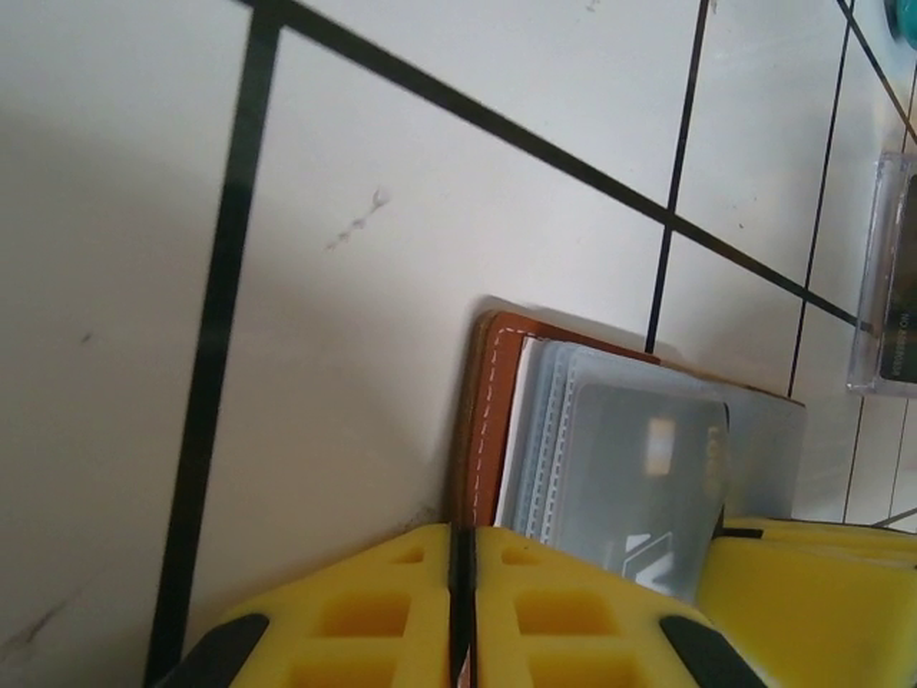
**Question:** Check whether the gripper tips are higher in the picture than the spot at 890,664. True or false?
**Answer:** True.

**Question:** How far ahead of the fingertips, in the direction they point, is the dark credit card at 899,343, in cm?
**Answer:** Depth-wise, along the approach, the dark credit card at 899,343 lies in front of the fingers by 15 cm.

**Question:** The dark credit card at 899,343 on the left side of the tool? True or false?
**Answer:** false

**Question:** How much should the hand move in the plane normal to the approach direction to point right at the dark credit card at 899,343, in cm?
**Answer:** Aligning the claw with the dark credit card at 899,343 in gripper coordinates takes 19 cm to the right and 4 cm down.

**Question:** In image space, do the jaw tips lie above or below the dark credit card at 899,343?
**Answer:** In the picture, the jaw tips are below the dark credit card at 899,343.

